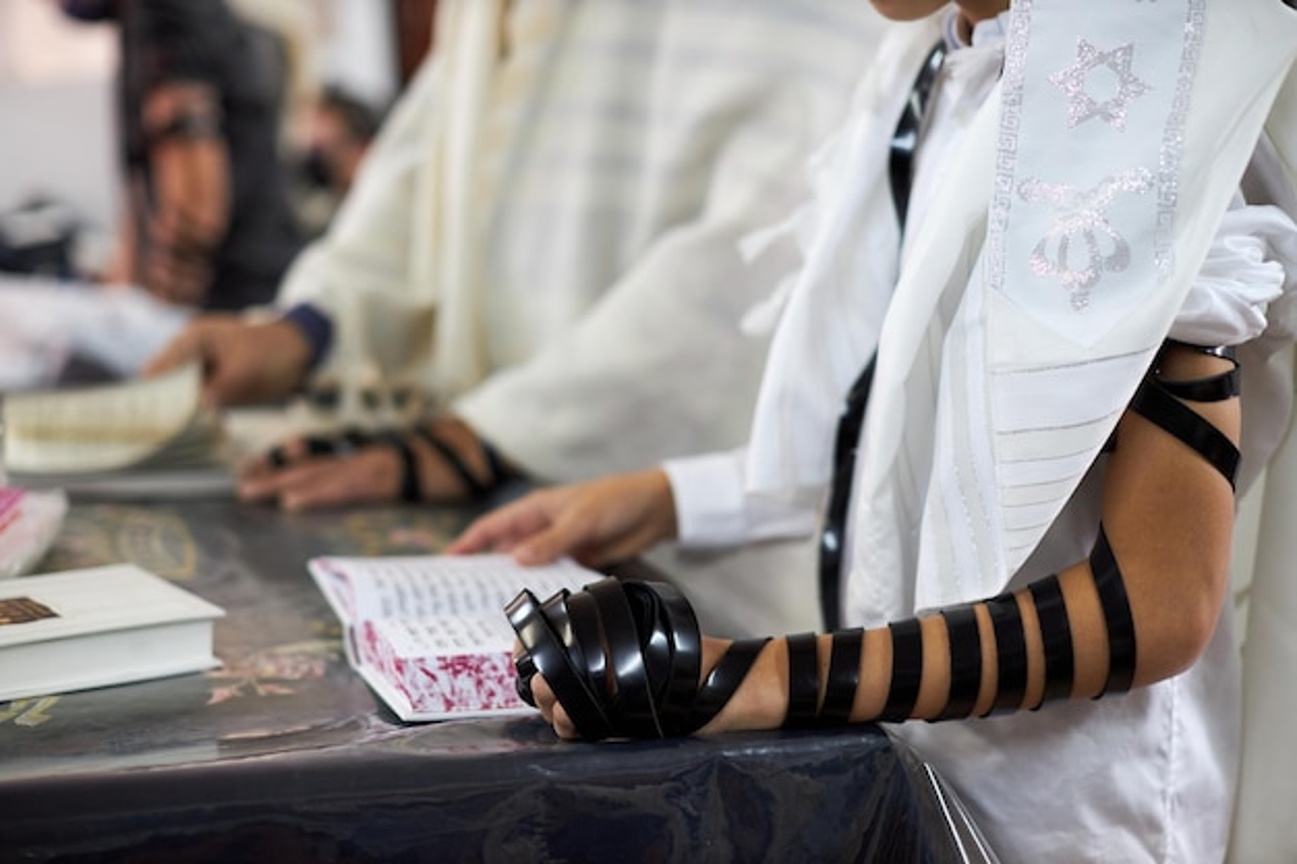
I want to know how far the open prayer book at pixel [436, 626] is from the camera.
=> Its depth is about 1.249 metres.
